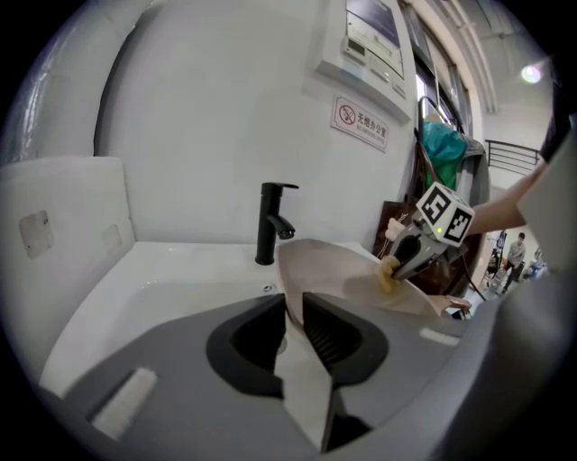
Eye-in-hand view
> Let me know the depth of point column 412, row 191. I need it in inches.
~16.9 inches.
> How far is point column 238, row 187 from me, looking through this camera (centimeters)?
~32.2 centimeters.
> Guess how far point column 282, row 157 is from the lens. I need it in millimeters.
~328 millimeters.
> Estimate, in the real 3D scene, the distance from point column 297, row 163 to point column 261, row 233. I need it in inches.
~8.3 inches.
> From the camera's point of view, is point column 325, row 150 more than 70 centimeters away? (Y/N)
N.
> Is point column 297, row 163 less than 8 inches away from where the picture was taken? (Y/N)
N.
